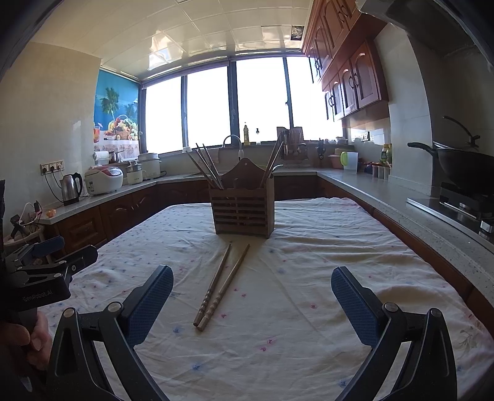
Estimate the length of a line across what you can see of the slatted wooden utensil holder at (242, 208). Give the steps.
Real size ~ 19.2 cm
Edge pixels: (241, 159), (241, 234)
Apparent size = 234 - 159 = 75 px
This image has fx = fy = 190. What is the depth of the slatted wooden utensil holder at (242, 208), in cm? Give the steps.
Distance from the camera = focal length * real size / apparent size = 190 * 19.2 / 75 = 48.6 cm
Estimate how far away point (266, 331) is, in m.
0.19
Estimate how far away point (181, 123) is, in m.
2.16
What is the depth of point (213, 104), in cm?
207.0
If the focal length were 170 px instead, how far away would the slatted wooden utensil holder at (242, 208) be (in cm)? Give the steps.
Distance from the camera = focal length * real size / apparent size = 170 * 19.2 / 75 = 43.5 cm
